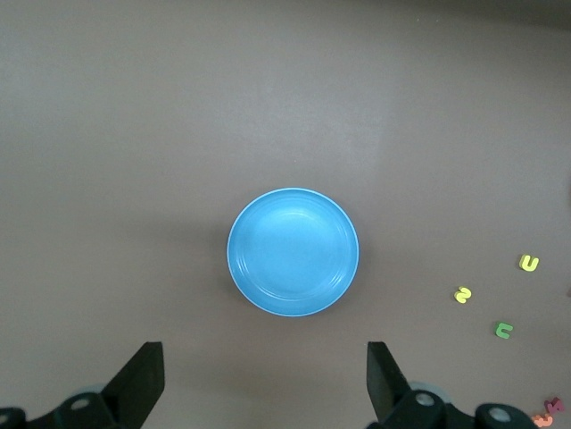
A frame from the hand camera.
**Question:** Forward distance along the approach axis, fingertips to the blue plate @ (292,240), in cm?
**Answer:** 37.4

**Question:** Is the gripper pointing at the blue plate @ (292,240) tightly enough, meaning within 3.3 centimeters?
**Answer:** Yep

